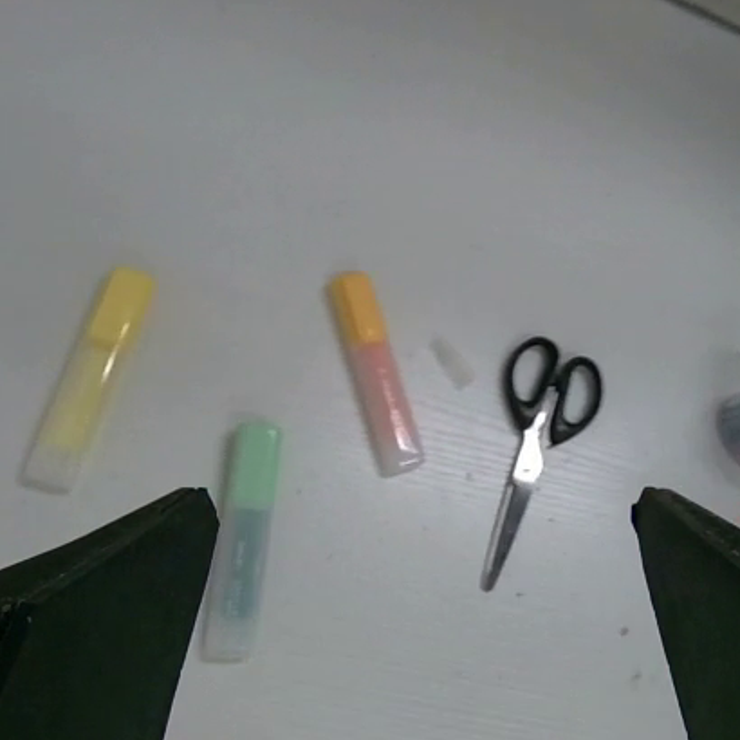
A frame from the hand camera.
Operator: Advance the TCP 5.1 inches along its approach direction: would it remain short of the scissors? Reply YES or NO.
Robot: YES
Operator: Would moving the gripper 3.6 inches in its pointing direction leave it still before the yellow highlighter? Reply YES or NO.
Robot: YES
